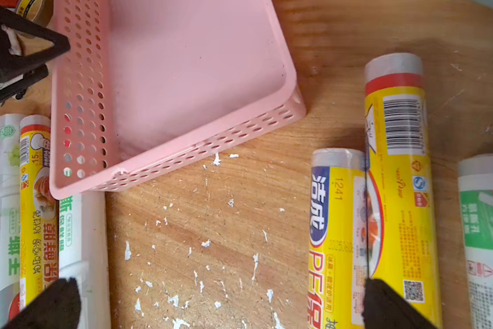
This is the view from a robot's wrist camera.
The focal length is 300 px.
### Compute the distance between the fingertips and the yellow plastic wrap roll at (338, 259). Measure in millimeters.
139 mm

